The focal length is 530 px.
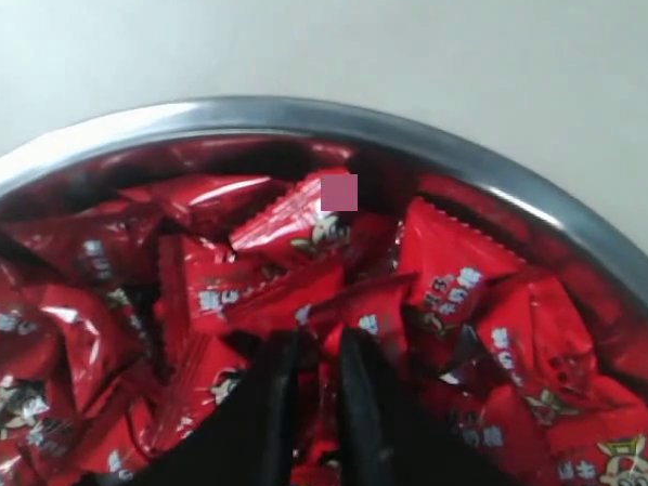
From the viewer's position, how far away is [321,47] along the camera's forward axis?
147mm

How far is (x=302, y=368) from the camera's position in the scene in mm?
124

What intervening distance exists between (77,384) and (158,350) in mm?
18

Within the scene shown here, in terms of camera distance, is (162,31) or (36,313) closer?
(36,313)

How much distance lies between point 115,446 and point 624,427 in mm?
119

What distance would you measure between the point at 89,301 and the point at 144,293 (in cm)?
1.3

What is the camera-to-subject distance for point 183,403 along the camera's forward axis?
128 mm

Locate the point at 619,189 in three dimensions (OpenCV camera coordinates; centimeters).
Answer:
(7.8, -1.4, 14.2)

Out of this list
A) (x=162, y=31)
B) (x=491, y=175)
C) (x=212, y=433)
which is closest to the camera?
(x=212, y=433)

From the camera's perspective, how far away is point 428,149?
0.360 feet

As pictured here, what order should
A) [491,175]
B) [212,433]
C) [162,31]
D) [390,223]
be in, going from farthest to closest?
[162,31] > [390,223] > [491,175] > [212,433]

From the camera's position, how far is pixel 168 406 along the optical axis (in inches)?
5.09

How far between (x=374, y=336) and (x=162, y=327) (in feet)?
0.168

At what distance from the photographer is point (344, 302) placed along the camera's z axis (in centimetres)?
12.0

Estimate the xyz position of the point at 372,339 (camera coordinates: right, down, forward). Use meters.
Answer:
(0.010, 0.021, 0.115)

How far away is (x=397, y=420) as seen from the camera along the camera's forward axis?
0.081 metres

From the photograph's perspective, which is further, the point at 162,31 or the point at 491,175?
the point at 162,31

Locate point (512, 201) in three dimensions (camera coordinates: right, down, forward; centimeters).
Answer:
(3.8, -0.8, 10.9)

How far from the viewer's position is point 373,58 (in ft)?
0.479

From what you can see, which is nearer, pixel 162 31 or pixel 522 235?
pixel 522 235

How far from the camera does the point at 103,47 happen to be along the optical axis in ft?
0.497

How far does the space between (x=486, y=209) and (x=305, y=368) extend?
0.054 meters

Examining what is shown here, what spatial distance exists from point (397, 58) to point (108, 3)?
0.273 ft
